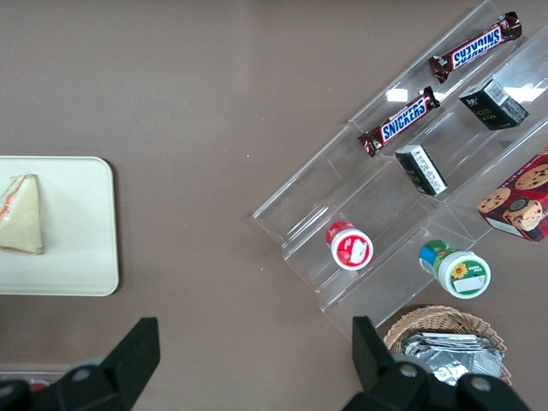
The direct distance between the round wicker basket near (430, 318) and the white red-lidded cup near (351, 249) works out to 31.5 cm.
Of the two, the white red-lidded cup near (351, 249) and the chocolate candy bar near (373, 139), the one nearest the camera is the white red-lidded cup.
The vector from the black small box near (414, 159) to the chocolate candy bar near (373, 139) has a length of 9.0 cm.
